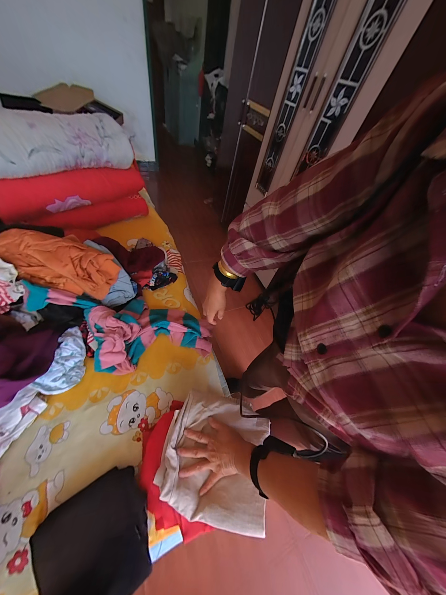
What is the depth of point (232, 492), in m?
0.42
